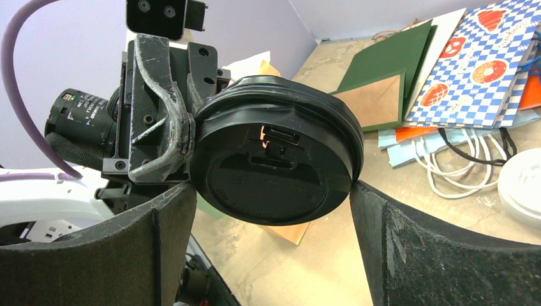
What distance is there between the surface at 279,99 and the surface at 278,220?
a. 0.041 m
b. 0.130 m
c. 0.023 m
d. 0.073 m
d

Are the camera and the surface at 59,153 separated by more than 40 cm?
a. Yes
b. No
b

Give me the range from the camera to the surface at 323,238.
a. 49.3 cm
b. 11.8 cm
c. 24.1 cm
a

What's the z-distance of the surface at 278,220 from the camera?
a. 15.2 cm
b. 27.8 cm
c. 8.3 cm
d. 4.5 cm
a

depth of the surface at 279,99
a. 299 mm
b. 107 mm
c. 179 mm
b

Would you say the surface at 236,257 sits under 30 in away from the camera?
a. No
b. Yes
b

